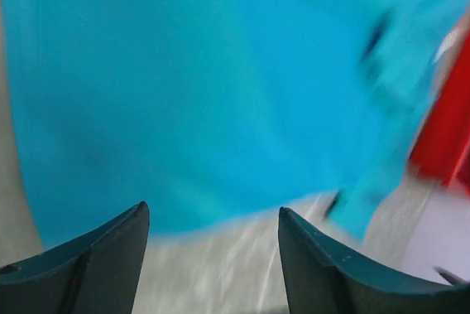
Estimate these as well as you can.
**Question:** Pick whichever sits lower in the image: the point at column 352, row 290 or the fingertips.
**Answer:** The point at column 352, row 290.

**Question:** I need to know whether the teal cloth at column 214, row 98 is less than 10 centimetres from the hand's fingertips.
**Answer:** Nope.

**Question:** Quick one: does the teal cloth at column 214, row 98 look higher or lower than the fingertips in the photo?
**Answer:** Higher.

